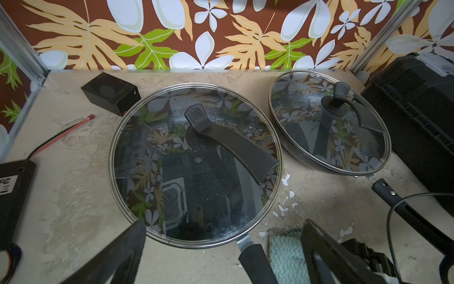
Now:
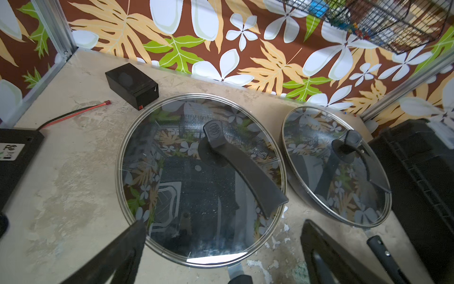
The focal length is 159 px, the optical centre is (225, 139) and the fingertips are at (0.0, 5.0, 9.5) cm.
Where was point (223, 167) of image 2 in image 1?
[213, 149]
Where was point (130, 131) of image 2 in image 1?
[115, 137]
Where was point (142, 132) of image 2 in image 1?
[133, 137]
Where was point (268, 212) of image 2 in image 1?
[259, 177]
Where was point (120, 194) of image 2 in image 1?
[118, 200]
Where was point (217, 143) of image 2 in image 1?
[202, 126]
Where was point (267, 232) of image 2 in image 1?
[270, 199]
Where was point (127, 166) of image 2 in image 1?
[127, 173]
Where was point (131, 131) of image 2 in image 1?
[116, 137]
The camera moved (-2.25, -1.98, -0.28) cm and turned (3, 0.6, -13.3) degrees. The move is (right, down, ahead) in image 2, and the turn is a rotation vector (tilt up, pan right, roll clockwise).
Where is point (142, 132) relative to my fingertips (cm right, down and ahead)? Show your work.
Match in image 1: (133, 137)
Lens distortion: small
With the camera's turn undone = (133, 137) rotated by (-3, -0.6, 13.3) degrees = (133, 124)
Parallax in x = 133 - 142 = -9 px, too small to triangulate
Depth ≈ 29.1 cm
Right of the camera = (x - centre x) · depth / focal length = (142 - 225) · 29.1 / 159 = -15.2 cm
Down from the camera = (y - centre y) · depth / focal length = (132 - 139) · 29.1 / 159 = -1.3 cm
Offset = (right, down, depth) - fingertips = (-15.2, -1.3, 29.1) - (0.0, 5.0, 9.5) = (-15.2, -6.3, 19.6) cm
Is that point where the fingertips would close? no
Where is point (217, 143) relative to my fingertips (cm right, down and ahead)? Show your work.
Match in image 1: (202, 126)
Lens distortion: small
With the camera's turn undone = (202, 126) rotated by (-3, -0.6, 13.3) degrees = (203, 129)
Parallax in x = 203 - 217 = -14 px
Pixels from centre = 203 - 225 = -22 px
Depth = (focal length · move right - pixels from centre · move ahead) / parallax = (159 · (-2.25) - (-22) · (-0.28)) / (-14) = (-357.75 - 6.16) / (-14) = -363.91 / (-14) = 26.0 cm
Right of the camera ≈ -1.3 cm
Down from the camera ≈ 0.5 cm
Offset = (right, down, depth) - fingertips = (-1.3, 0.5, 26.0) - (0.0, 5.0, 9.5) = (-1.3, -4.5, 16.5) cm
Is that point where the fingertips would close? no
